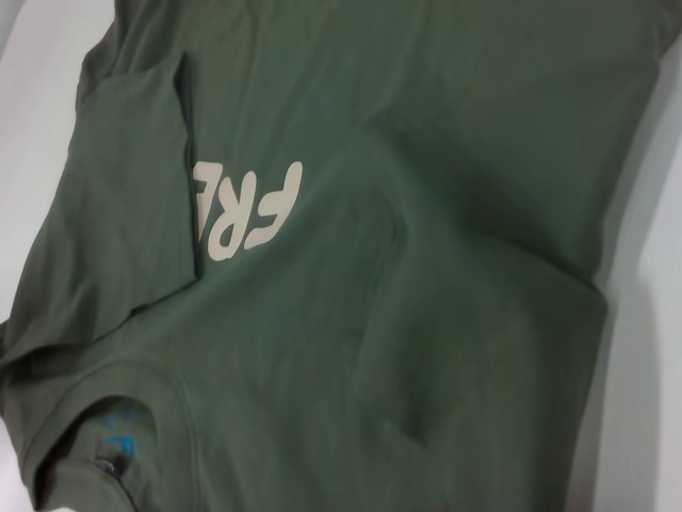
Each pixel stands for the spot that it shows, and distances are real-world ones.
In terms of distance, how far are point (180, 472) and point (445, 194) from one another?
192 millimetres

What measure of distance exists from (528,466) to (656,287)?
0.07 meters

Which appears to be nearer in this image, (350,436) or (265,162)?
(350,436)

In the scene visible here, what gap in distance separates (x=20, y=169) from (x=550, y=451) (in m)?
0.60

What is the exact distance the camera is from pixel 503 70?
0.842ft

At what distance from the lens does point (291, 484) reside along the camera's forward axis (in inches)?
10.59

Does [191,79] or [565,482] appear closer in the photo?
[565,482]

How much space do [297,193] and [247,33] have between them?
0.14 meters

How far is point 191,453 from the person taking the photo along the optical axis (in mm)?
320

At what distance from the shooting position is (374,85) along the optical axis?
12.22 inches

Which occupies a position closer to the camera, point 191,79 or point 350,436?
point 350,436

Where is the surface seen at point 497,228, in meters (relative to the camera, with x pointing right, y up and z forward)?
(0.054, 0.011, 0.231)

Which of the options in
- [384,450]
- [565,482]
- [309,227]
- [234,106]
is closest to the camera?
[565,482]

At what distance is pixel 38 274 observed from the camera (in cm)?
46.8

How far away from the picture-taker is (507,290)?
215 mm

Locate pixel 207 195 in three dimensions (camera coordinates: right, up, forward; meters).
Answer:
(-0.084, 0.039, 0.388)

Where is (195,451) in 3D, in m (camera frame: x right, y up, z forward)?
(-0.074, -0.093, 0.317)

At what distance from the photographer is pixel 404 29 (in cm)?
30.7

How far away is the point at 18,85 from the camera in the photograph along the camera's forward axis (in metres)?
0.74

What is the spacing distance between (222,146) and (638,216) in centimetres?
25.4

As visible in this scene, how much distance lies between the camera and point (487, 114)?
0.26 m

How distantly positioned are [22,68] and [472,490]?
29.12 inches

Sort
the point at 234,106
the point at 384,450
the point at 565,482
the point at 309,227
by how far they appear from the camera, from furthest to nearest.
the point at 234,106 → the point at 309,227 → the point at 384,450 → the point at 565,482
